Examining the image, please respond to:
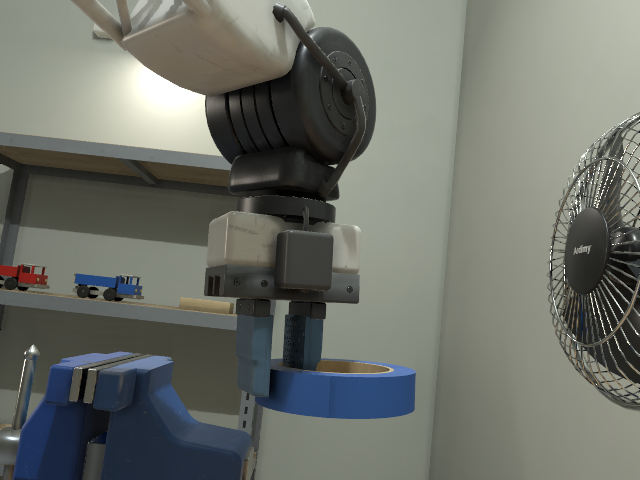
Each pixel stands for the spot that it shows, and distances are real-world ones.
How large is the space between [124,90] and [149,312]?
95.7cm

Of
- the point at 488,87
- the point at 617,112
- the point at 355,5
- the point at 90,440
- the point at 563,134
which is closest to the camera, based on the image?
the point at 90,440

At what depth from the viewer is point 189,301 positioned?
165.8 cm

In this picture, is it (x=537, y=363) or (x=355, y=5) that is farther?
(x=355, y=5)

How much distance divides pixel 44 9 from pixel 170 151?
1.00m

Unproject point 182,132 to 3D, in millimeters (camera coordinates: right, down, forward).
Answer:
(-516, -403, 2077)

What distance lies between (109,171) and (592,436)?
1737 mm

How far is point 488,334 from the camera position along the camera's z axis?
4.757 ft

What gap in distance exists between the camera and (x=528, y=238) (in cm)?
124.4

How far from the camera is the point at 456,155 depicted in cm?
204.8

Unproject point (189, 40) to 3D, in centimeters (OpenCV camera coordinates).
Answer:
(-7.2, -10.9, 30.3)

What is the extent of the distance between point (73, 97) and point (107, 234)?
0.54m

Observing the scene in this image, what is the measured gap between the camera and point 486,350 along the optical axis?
1.45m

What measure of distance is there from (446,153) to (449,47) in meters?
0.42

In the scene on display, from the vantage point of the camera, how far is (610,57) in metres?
0.96

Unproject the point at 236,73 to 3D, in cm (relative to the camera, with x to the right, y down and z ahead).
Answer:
(-5.0, -10.1, 33.4)

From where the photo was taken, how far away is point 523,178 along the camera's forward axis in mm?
1318

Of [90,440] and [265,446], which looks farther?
[265,446]

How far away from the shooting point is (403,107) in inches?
82.69

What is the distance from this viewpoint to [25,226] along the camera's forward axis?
2024mm

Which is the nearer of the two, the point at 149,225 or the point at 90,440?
the point at 90,440

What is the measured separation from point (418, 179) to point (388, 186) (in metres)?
0.12

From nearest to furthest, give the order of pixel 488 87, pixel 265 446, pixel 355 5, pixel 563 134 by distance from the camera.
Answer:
pixel 563 134
pixel 488 87
pixel 265 446
pixel 355 5
